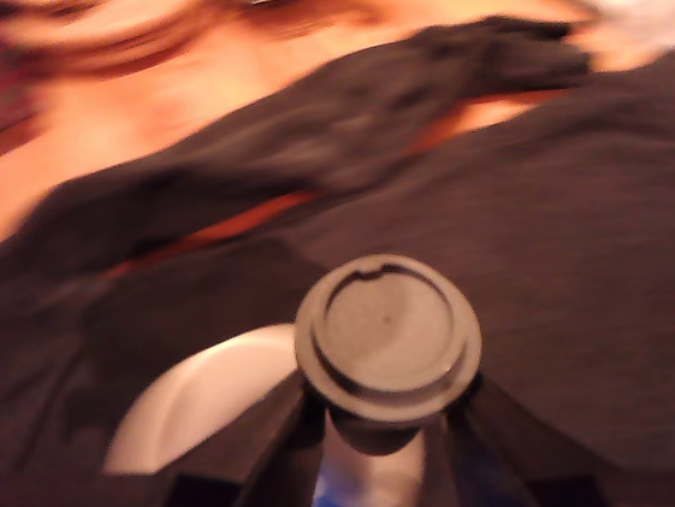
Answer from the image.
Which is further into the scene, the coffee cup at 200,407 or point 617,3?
Point 617,3, by depth.
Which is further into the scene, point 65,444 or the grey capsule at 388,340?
Point 65,444, by depth.
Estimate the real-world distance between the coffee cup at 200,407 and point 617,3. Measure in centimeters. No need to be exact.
About 56 centimeters apart.
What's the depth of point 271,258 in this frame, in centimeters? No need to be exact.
That's 30 centimeters.
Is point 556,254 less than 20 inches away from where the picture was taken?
Yes.
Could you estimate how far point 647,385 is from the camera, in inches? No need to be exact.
I'd estimate 10 inches.
